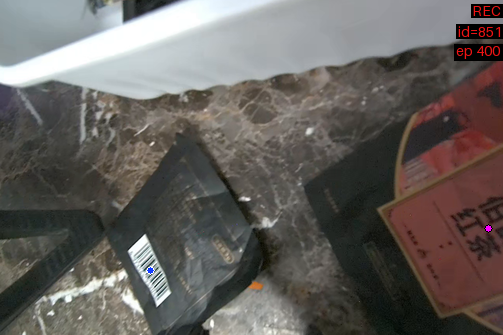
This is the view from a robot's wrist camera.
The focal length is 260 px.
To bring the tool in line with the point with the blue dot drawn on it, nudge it left.
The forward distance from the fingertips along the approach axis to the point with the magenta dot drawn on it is 6 millimeters.
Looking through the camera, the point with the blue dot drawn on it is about 150 millimeters away.
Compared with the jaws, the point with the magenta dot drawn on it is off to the right.
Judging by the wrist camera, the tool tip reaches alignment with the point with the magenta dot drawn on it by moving up.
